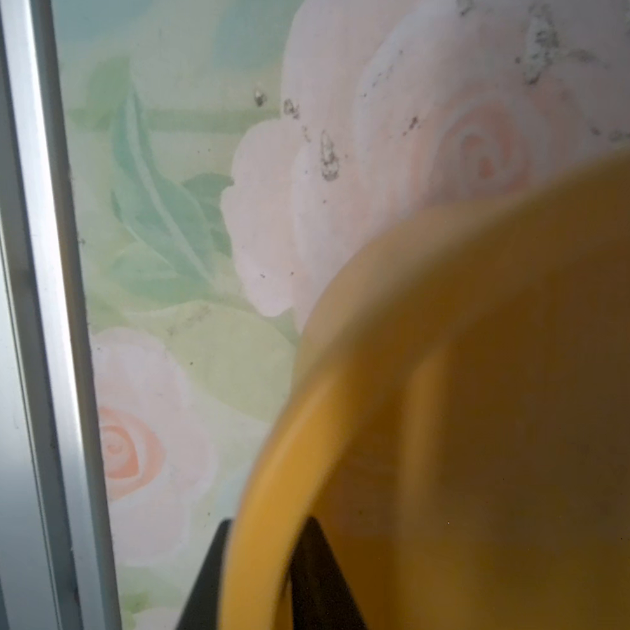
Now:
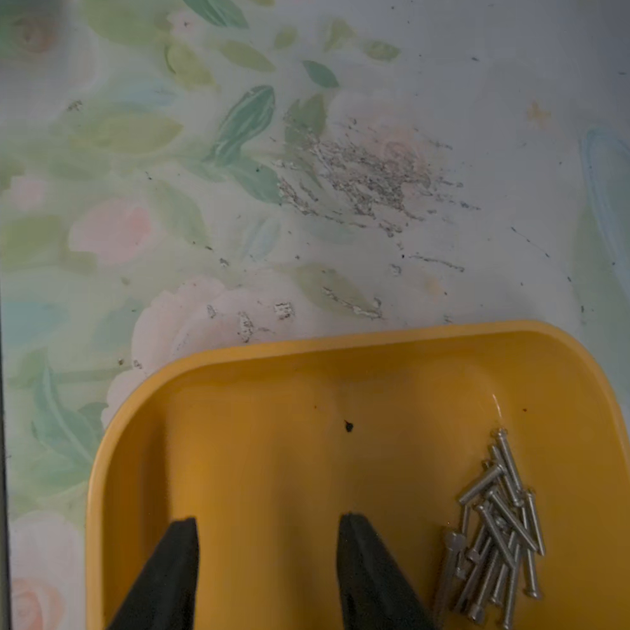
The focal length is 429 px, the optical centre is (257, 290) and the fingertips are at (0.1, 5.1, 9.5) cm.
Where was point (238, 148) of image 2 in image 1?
out of view
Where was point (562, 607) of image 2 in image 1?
out of view
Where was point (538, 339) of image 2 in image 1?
out of view
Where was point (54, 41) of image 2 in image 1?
out of view
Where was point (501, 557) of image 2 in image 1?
out of view
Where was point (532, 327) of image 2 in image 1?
out of view
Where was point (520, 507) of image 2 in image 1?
out of view
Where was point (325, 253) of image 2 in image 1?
out of view
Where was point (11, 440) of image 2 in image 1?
[83, 217]
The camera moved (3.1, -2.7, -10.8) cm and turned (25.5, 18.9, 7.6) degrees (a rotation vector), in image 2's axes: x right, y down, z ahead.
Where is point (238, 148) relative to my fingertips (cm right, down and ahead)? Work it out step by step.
Same point in image 1: out of view, so can't triangulate
Depth ≈ 26.4 cm
Right of the camera ≈ -1.2 cm
Down from the camera ≈ -8.2 cm
From the fingertips = (right, down, depth) − fingertips = (-1.2, -8.2, 26.4) − (0.1, 5.1, 9.5) = (-1.3, -13.3, 16.9) cm
Is that point where the fingertips would close? no
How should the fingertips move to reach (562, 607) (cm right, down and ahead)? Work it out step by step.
Same point in image 1: out of view, so can't triangulate
Depth ≈ 23.2 cm
Right of the camera ≈ 16.5 cm
Down from the camera ≈ 16.0 cm
From the fingertips = (right, down, depth) − fingertips = (16.5, 16.0, 23.2) − (0.1, 5.1, 9.5) = (16.4, 10.9, 13.7) cm
Is that point where the fingertips would close? no
